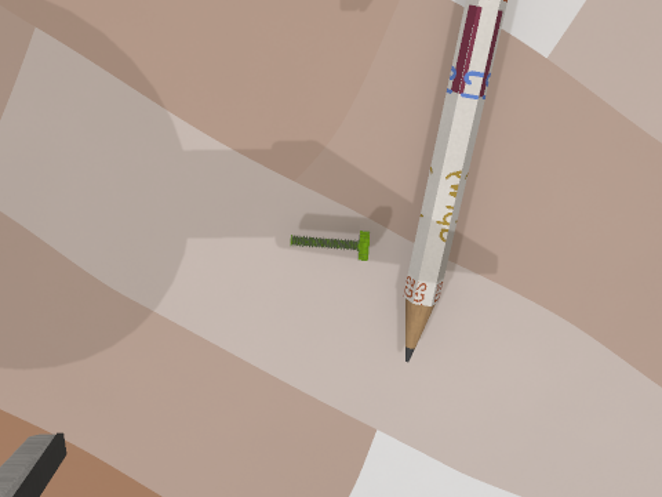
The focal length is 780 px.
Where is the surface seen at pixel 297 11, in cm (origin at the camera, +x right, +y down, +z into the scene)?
(-0.8, -5.3, 17.7)

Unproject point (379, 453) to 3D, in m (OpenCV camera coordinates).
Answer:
(0.013, 0.056, 0.213)

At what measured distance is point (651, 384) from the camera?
20.3 centimetres

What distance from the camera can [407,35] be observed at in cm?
17.8

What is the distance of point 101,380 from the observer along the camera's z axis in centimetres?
20.8

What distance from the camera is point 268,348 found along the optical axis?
0.203 meters

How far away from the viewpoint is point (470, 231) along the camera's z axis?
0.629 feet

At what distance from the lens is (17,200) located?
7.59 inches

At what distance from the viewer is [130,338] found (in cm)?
20.4

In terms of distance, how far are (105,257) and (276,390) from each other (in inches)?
2.20

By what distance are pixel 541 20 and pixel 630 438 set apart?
0.112 metres

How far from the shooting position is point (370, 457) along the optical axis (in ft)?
0.699

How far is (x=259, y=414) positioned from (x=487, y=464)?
0.209ft
